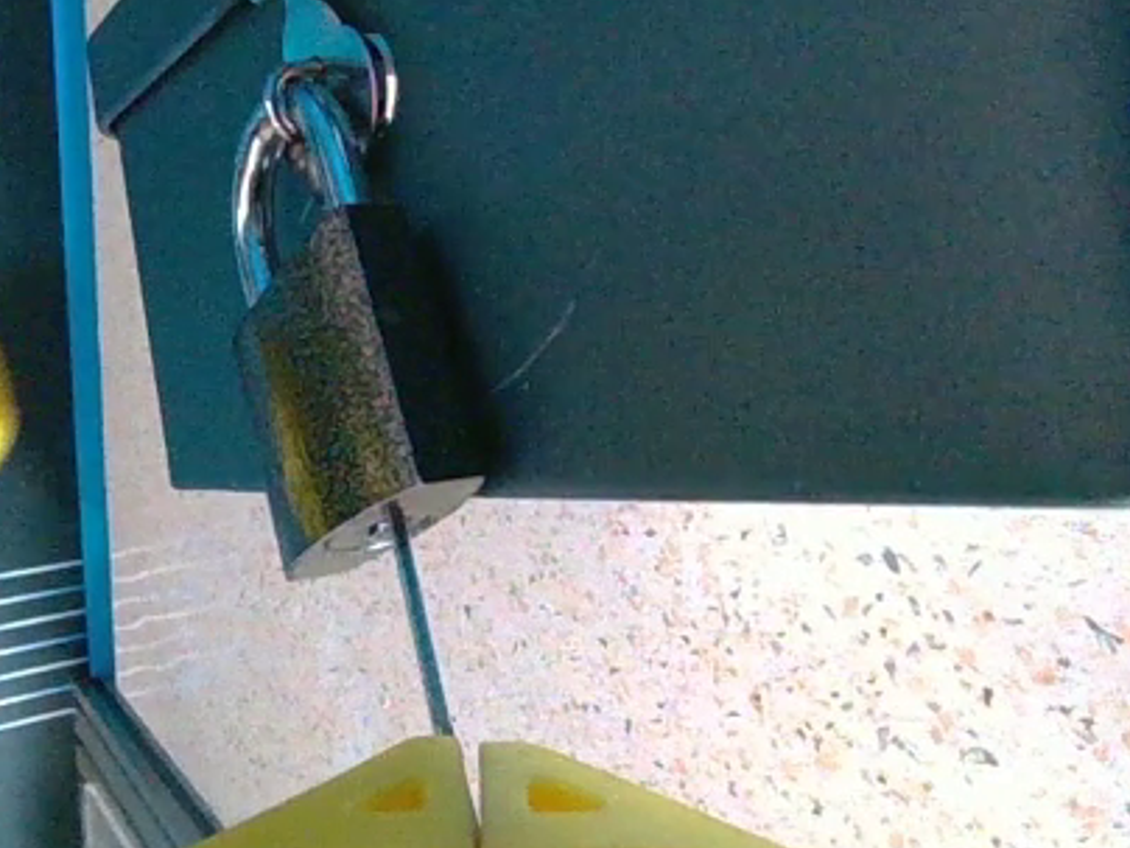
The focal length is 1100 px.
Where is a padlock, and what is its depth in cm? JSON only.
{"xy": [345, 345], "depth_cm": 10.7}
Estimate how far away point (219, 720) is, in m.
0.545
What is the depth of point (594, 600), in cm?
29.0
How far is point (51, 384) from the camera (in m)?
0.737
